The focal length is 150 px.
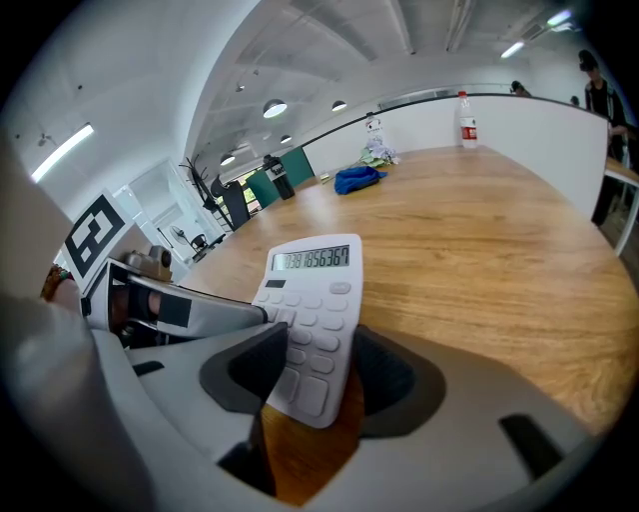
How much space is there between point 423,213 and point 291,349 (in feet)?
0.756

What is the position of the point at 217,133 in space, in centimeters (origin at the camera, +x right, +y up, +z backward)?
(-310.9, 351.2, -323.9)

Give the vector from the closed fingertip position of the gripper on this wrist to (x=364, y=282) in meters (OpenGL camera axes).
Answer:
(0.050, 0.022, -0.038)

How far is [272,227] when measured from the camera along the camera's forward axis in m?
0.409

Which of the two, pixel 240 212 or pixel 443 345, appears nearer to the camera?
pixel 443 345

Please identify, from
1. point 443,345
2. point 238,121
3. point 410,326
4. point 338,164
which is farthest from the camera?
point 238,121

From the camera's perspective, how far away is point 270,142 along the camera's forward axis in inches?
190.70

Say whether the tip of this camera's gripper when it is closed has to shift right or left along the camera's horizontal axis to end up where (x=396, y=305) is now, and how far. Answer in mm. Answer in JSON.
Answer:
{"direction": "right", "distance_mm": 69}

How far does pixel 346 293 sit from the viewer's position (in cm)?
10.6

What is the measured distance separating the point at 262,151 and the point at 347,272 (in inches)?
254.90

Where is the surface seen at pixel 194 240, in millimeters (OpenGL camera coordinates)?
(-3370, 287, -3271)

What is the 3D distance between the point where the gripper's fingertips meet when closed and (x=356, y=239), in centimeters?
7.3

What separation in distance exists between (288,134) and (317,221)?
6714 millimetres

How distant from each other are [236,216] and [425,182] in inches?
59.06

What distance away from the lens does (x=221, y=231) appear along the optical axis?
9.274ft

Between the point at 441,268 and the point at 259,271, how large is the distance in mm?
254

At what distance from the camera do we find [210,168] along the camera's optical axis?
3898 millimetres

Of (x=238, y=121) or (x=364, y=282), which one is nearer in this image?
(x=364, y=282)

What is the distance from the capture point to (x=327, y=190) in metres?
0.485

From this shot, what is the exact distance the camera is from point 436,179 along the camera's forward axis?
0.838 ft

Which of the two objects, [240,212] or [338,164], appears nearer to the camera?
[338,164]

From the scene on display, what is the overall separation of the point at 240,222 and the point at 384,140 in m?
1.344

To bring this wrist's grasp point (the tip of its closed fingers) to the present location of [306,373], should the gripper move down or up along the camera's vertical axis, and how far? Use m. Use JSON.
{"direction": "down", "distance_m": 0.028}

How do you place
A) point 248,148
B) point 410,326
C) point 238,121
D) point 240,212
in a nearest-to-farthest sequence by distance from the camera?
point 410,326 < point 240,212 < point 238,121 < point 248,148

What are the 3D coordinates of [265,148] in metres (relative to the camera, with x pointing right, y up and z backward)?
(-2.140, 3.902, -4.850)

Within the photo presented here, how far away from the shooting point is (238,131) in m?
3.790

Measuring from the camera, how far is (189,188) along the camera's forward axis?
2.129 m
